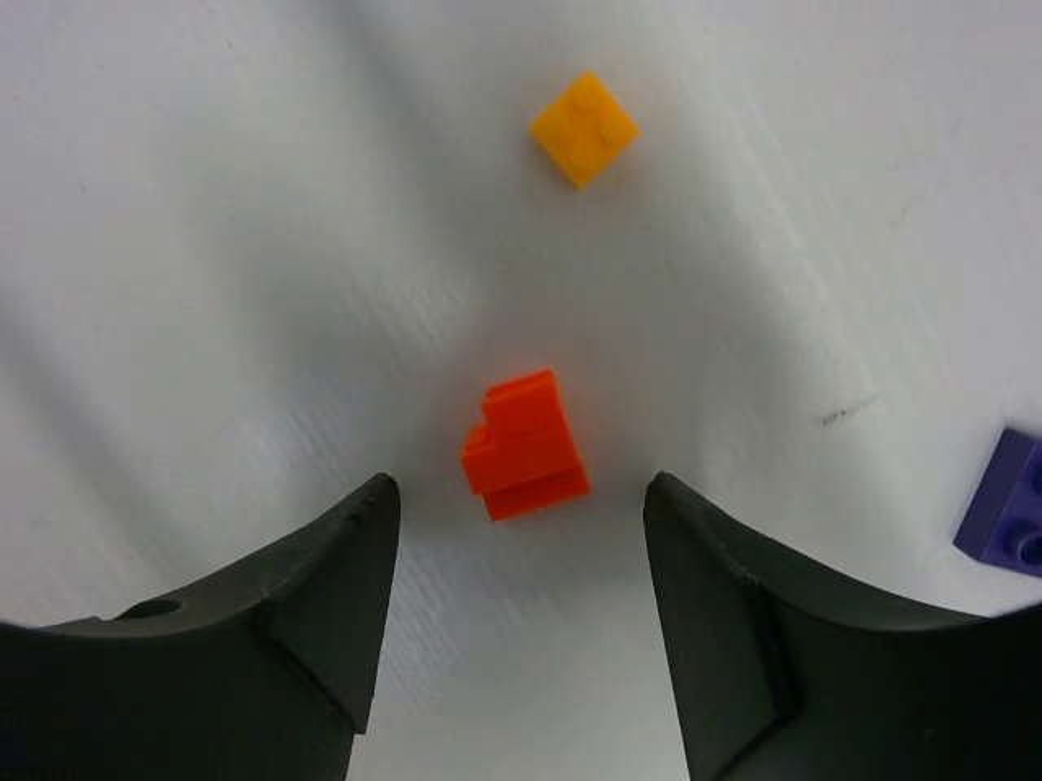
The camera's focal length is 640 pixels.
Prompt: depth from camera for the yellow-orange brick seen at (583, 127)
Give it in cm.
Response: around 12.5 centimeters

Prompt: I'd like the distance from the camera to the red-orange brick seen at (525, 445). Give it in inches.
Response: around 5.3 inches

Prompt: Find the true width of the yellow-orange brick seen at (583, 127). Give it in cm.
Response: around 1.7 centimeters

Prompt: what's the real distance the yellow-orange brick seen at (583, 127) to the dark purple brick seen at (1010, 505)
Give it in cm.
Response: around 12.6 centimeters

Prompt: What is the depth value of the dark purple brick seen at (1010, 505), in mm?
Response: around 143 millimeters

